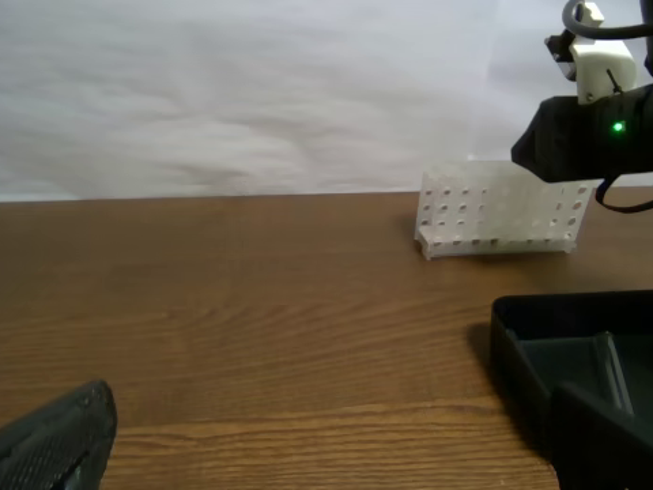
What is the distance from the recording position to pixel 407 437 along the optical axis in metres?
0.29

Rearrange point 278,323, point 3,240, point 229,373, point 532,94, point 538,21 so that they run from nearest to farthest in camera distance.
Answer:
point 229,373
point 278,323
point 3,240
point 538,21
point 532,94

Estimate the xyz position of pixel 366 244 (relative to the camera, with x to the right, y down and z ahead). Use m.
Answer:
(0.047, -0.001, 0.521)

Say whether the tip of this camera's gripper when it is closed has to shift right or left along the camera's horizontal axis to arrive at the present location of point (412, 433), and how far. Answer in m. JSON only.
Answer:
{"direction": "right", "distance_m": 0.058}

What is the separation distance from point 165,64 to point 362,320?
39.8 centimetres

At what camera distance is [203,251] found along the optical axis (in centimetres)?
49.8

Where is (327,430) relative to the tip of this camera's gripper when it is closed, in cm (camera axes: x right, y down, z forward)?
(0.0, 8.9, 20.0)

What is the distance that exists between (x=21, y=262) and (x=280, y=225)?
0.29 metres

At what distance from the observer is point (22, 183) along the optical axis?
600 mm

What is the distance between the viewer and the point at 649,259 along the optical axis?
0.50 metres

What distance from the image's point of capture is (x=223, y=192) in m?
0.63

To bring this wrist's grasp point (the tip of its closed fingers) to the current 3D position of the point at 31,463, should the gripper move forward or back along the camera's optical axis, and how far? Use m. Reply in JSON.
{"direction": "back", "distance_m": 0.023}

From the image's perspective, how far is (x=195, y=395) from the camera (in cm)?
32.0

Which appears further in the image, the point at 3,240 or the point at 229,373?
the point at 3,240

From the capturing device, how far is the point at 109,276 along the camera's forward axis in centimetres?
45.1

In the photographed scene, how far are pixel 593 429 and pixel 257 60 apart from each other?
21.89 inches

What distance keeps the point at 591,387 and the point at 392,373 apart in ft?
0.49

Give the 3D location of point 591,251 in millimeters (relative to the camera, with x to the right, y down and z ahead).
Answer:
(311, 7, 516)

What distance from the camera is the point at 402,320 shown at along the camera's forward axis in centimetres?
39.9

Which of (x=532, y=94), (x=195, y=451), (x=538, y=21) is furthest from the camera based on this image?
(x=532, y=94)

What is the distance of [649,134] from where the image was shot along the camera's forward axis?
296 millimetres

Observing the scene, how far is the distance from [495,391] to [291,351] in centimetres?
16.0

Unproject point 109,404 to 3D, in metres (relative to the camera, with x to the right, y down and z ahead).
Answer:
(-0.048, 0.036, 0.097)

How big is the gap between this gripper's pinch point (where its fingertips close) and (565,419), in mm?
48

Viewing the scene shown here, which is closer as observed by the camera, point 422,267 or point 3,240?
point 422,267

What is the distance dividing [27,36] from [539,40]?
0.63 m

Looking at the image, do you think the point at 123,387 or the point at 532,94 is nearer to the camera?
the point at 123,387
